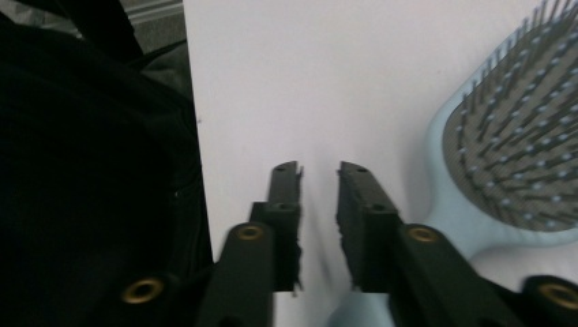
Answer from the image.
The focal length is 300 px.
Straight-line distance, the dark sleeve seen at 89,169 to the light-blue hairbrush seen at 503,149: 21 cm.
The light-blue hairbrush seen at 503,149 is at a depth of 11 cm.
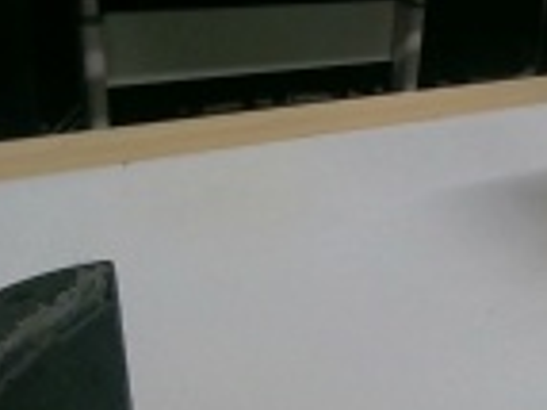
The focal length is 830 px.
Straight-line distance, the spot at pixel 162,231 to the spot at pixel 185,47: 148 cm.
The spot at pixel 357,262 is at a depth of 38 cm.
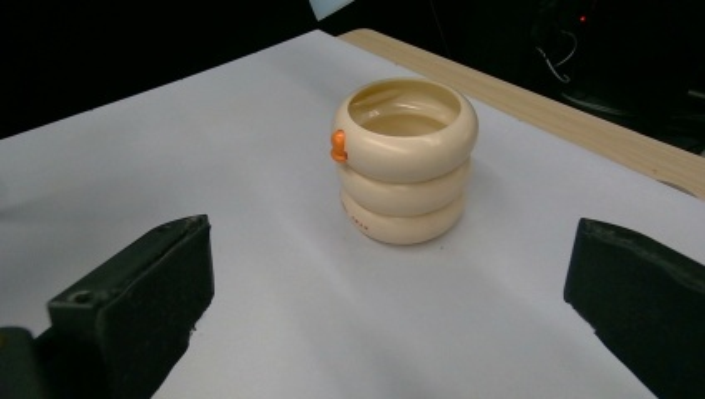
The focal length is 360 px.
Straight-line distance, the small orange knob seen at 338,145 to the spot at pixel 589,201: 22 cm.
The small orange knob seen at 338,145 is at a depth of 24 cm.
